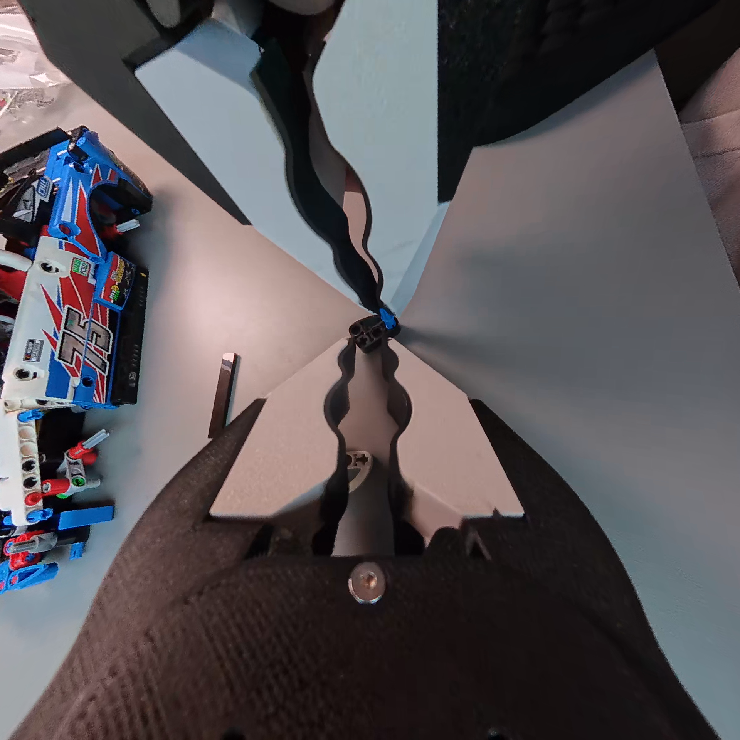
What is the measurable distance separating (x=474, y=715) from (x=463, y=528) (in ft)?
0.090

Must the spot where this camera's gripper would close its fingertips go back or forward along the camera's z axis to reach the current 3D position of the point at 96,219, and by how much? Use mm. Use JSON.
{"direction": "forward", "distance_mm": 66}

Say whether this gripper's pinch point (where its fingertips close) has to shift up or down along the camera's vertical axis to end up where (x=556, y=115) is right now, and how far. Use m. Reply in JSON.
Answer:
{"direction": "up", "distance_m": 0.121}

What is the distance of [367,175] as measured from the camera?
77 millimetres

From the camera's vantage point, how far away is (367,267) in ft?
0.414

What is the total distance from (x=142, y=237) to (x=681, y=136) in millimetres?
327

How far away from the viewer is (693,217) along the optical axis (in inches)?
5.28

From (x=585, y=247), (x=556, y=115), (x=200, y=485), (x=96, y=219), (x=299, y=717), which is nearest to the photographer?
(x=299, y=717)

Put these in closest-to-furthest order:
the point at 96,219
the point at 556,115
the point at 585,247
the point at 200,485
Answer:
the point at 200,485 → the point at 585,247 → the point at 556,115 → the point at 96,219

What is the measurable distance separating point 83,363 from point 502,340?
0.227 m

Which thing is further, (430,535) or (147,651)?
(430,535)

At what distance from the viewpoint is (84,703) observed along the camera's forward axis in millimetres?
39

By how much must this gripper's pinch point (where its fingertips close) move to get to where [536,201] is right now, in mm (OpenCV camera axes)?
(84, -70, 3)

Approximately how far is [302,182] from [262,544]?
9.1cm

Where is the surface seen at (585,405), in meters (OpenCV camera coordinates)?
(0.088, 0.014, 0.126)

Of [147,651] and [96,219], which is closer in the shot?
[147,651]

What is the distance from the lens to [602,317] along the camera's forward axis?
13.4 centimetres

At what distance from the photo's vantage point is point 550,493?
6.8 centimetres

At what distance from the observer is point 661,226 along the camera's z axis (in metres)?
0.137

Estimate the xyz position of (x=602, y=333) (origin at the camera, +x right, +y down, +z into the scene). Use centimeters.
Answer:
(9.9, -1.5, 13.2)

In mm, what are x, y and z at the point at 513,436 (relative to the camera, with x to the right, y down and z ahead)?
(38, 18, 83)

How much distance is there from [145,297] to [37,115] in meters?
0.313

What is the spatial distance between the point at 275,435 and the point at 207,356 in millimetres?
128

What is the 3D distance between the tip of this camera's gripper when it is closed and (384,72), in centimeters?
10.3

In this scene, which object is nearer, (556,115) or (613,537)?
(613,537)

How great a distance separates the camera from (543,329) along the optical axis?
0.139 metres

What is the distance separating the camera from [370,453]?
144mm
